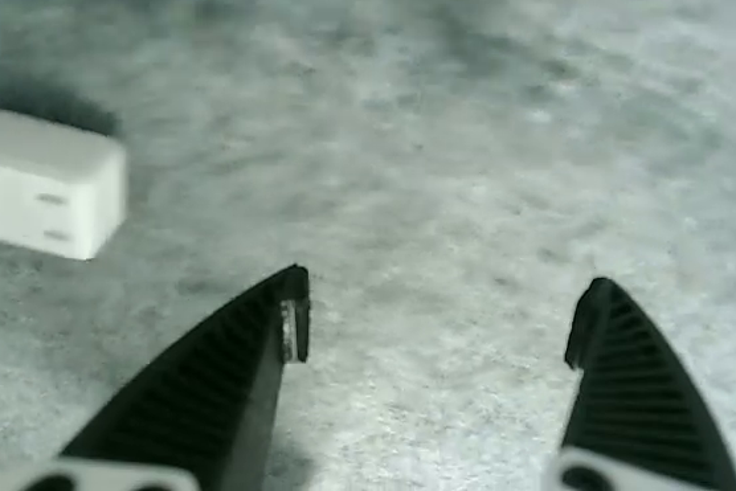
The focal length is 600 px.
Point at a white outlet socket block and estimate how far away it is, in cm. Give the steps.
Location: (21, 181)
Opposite edges: (2, 241), (34, 117)
Apparent size = sqrt((34 - 2)^2 + (241 - 117)^2) = 128 px
Real size: about 3.3 cm
Depth = focal length * real size / apparent size = 600 * 3.3 / 128 = 15.5 cm
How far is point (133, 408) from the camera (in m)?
0.09
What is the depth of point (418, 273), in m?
0.18
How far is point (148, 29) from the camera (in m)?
0.14
